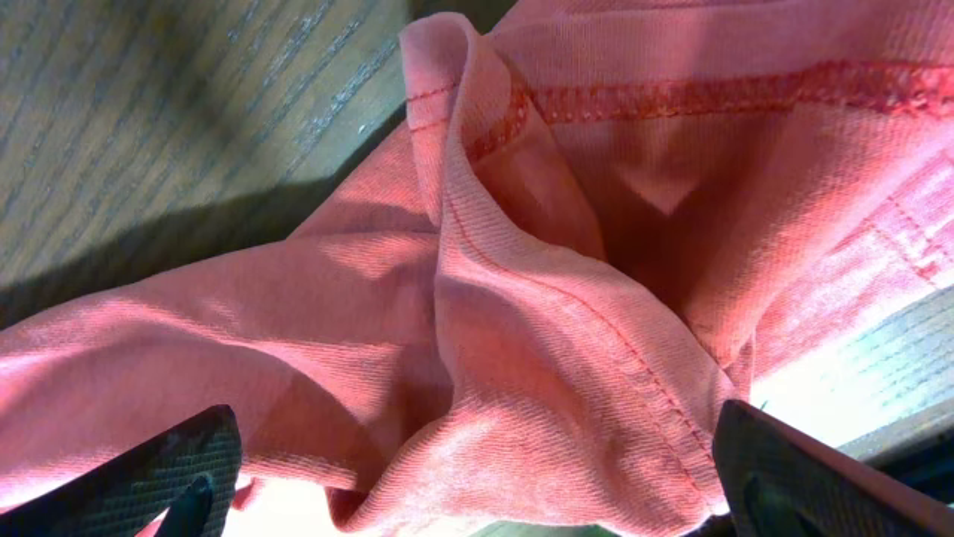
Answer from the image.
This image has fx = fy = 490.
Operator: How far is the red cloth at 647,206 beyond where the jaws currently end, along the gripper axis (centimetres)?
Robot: 4.2 cm
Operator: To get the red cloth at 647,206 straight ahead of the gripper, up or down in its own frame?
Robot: Up
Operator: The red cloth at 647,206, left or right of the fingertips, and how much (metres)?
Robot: Right: 0.043 m
